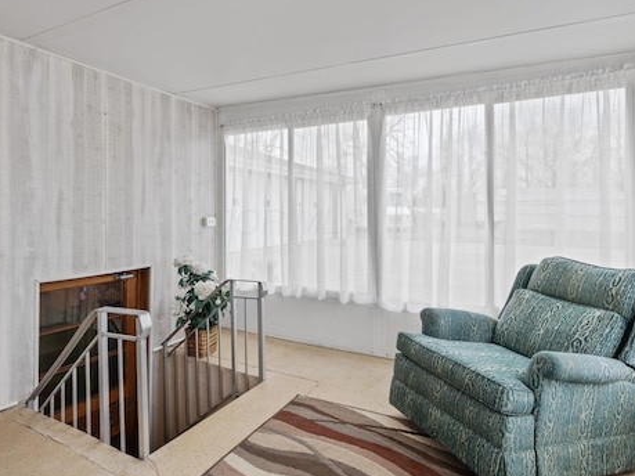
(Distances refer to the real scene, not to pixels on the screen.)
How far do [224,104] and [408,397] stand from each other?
3.23 m

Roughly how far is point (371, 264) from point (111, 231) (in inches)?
86.8

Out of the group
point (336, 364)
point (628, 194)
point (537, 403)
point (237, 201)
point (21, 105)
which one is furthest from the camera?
point (237, 201)

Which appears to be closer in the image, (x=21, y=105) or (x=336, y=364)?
(x=21, y=105)

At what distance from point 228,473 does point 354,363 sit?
5.85 feet

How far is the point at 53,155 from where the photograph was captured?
8.89ft

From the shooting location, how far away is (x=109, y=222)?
3148 mm

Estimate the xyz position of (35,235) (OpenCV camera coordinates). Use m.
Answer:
(-1.90, -0.01, 2.62)

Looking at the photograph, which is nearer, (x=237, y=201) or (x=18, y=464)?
(x=18, y=464)

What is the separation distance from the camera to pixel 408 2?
221 centimetres

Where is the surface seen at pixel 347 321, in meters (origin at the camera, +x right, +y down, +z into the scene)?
(0.26, 0.77, 3.95)

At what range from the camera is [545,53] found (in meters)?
3.01

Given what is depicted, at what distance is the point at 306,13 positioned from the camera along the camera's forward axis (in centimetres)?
228

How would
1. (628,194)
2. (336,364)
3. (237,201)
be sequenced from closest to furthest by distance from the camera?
(628,194)
(336,364)
(237,201)

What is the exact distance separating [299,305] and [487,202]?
6.28 ft

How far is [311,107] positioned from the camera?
13.0ft

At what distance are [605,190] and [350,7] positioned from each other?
215 cm

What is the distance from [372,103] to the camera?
3.71 m

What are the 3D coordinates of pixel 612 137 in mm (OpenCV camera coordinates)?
(1984, -690, 3044)

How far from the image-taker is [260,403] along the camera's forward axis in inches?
111

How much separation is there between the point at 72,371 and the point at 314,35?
2.52 meters

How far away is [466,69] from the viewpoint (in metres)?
3.31

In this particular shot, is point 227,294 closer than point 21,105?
No
